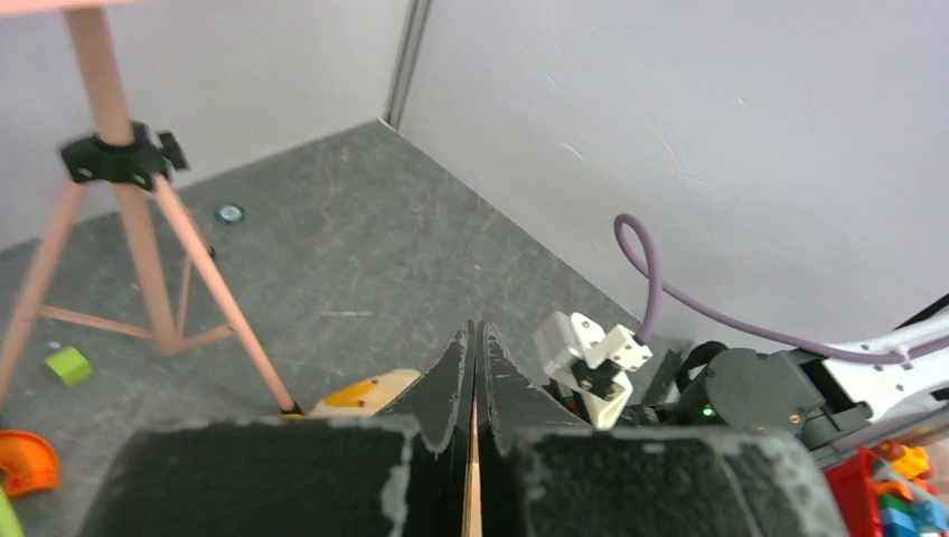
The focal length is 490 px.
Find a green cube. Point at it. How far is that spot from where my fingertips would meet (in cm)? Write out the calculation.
Where the fingertips would meet: at (475, 330), depth ≈ 14.9 cm
Green cube: at (71, 364), depth ≈ 48.0 cm
Ahead = object depth - fingertip depth = 48.0 - 14.9 = 33.1 cm
Right of the fingertips ≈ -40.9 cm
Down from the fingertips ≈ 7.5 cm
Total distance = sqrt(ahead^2 + right^2 + down^2) = sqrt(33.1^2 + (-40.9)^2 + 7.5^2) = 53.1 cm
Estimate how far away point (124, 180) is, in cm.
33.7
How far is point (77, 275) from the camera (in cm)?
56.3
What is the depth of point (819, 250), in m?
0.661
